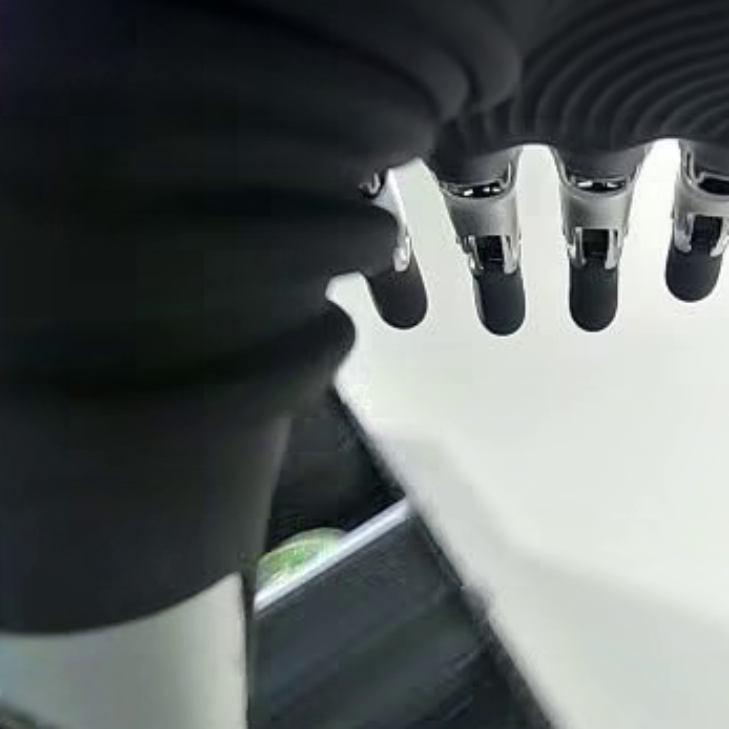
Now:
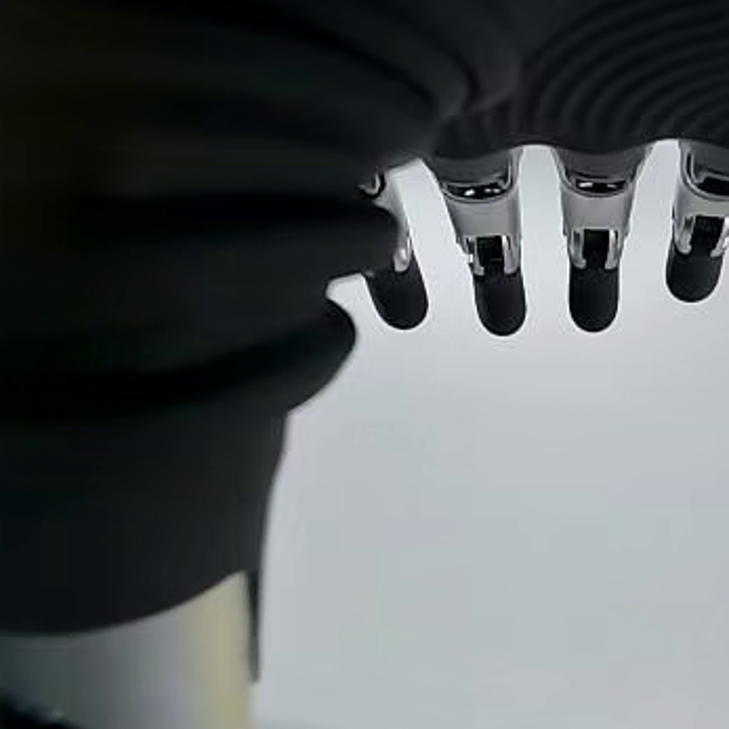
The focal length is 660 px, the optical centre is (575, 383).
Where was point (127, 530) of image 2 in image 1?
on the gripper
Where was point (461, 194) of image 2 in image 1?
on the gripper
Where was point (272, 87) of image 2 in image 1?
on the gripper
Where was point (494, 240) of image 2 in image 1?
on the gripper
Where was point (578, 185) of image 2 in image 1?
on the gripper
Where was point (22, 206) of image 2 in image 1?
on the gripper
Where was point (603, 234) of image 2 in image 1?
on the gripper
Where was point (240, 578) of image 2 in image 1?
on the gripper
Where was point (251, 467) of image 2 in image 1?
on the gripper
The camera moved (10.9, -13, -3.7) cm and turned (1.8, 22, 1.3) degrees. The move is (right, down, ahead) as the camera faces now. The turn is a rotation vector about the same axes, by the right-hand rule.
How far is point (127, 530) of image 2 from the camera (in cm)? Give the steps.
Same point in image 1: it moves with the camera, so can't triangulate
Depth ≈ 5.6 cm
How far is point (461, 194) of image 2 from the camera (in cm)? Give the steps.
Same point in image 1: it moves with the camera, so can't triangulate
Depth ≈ 13.1 cm
